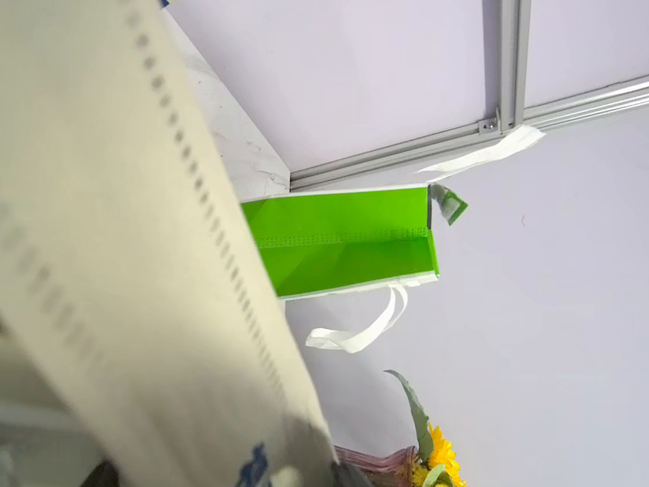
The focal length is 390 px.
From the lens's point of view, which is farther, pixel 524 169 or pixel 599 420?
pixel 524 169

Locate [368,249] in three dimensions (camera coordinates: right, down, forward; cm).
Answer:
(3.7, 0.6, 39.0)

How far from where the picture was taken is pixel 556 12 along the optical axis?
23.78 inches

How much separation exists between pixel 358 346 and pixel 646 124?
0.593 m

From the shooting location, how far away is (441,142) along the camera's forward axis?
798mm

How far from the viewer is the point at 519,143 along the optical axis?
0.387m

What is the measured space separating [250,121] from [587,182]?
0.530 meters

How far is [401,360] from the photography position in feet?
2.326

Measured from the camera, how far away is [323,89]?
0.677m

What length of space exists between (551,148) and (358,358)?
1.467ft

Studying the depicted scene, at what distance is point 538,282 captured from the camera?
2.261ft

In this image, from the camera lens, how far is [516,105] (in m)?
0.717

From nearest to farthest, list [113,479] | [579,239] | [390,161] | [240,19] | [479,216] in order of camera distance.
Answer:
1. [113,479]
2. [240,19]
3. [579,239]
4. [479,216]
5. [390,161]

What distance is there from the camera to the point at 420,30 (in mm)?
603

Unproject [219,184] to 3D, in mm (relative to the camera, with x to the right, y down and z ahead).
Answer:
(-19, -10, 70)

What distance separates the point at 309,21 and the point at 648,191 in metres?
0.530

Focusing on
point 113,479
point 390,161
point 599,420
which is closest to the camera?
point 113,479

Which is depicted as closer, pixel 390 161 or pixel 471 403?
pixel 471 403

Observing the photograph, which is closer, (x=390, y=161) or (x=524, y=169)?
(x=524, y=169)

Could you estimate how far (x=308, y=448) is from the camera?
3.77 inches

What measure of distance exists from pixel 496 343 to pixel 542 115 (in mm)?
354

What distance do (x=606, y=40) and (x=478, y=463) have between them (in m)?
0.574

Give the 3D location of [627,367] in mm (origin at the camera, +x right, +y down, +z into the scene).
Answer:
(383, 156, 622)
